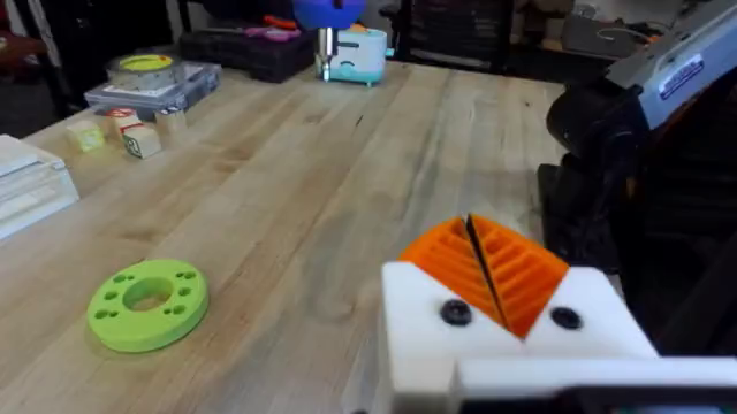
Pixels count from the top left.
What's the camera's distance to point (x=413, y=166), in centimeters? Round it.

57

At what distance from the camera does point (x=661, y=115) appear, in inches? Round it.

16

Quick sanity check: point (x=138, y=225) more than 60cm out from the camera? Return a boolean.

False

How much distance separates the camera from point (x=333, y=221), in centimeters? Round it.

46

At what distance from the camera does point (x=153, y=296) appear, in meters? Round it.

0.36

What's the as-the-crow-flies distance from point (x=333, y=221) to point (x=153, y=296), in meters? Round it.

0.19

